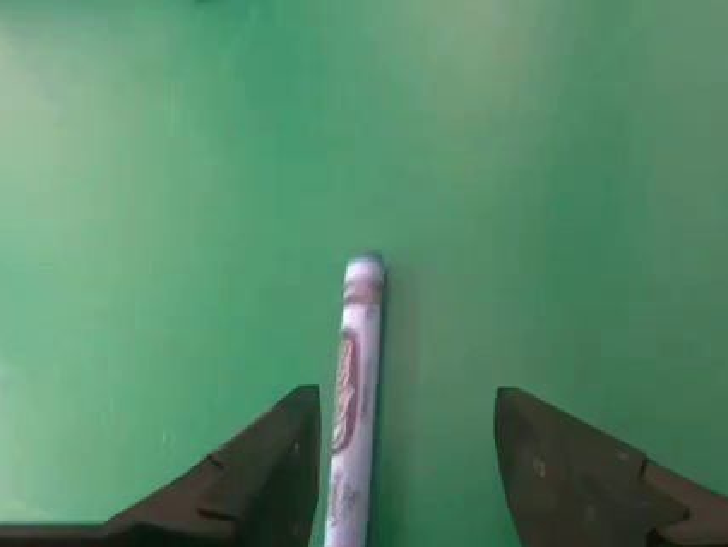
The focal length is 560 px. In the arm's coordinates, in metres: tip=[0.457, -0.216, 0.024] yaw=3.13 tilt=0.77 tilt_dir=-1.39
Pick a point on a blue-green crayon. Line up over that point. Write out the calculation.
Blue-green crayon: pixel (352, 429)
Where the gripper would land: (418, 427)
Gap right in the image ≈ -0.014 m
Gap up in the image ≈ -0.001 m
Image right, in the arm's axes = (cos(yaw), sin(yaw)) = (cos(3.13), sin(3.13)) = (-1.000, 0.012)
Image up, in the arm's axes = (-sin(yaw), cos(yaw)) = (-0.012, -1.000)
Move = gap right × image right + gap up × image up = -0.014 × (-1.000, 0.012) + (-0.001) × (-0.012, -1.000) = (0.014, 0.001) m
Goal = tip + move = (0.457, -0.216) + (0.014, 0.001) = (0.471, -0.215) m
Length of the move = √(0.014² + 0.001²) = 0.014 m
Lined up already (within 0.02 m)? 0.014 < 0.02, so yes
